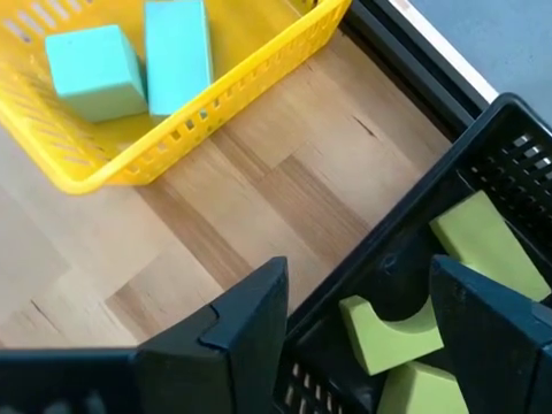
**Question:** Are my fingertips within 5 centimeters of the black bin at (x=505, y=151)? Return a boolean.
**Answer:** False

